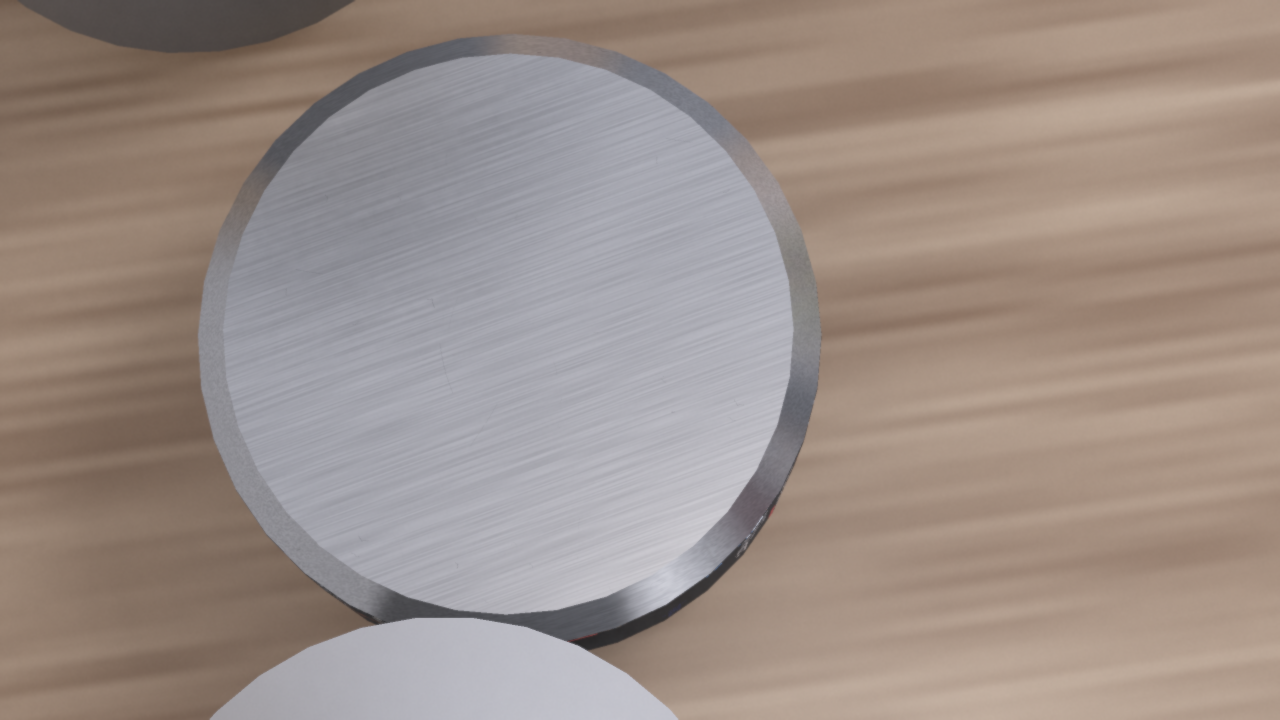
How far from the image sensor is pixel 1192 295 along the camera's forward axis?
0.41 m

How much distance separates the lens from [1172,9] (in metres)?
0.42

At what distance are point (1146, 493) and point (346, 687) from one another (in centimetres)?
15.8

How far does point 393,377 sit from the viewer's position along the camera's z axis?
0.38 meters

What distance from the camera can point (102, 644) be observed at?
40.5 centimetres

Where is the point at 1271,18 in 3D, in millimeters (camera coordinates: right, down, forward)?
(95, -51, 421)

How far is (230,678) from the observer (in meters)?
0.40

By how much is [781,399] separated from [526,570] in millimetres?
41

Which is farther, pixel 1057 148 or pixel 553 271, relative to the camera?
pixel 1057 148

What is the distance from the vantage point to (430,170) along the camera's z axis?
1.251 feet

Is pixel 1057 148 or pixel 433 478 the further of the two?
pixel 1057 148

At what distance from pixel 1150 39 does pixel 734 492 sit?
0.10m

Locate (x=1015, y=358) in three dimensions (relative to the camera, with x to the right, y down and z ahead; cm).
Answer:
(5.5, 0.0, 41.2)

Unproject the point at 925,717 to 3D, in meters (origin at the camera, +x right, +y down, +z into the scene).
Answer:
(0.041, 0.052, 0.403)

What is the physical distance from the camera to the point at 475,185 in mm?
381

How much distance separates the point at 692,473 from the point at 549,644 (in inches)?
3.08

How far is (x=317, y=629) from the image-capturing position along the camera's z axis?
1.330 feet

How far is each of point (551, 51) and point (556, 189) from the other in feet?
0.07

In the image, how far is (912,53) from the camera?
420 mm

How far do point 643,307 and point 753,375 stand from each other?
1.7cm
